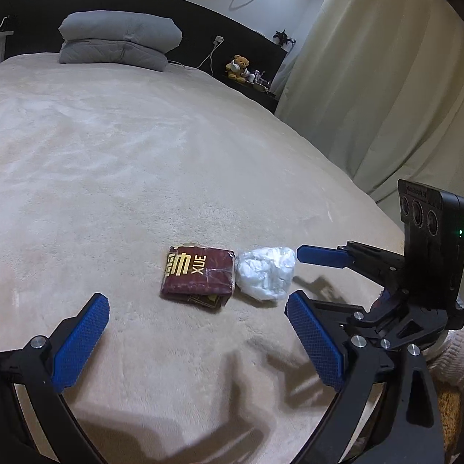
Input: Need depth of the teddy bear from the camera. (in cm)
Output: 152.9
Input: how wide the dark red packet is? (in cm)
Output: 5.6
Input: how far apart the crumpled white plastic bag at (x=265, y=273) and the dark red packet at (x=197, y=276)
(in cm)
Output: 5.8
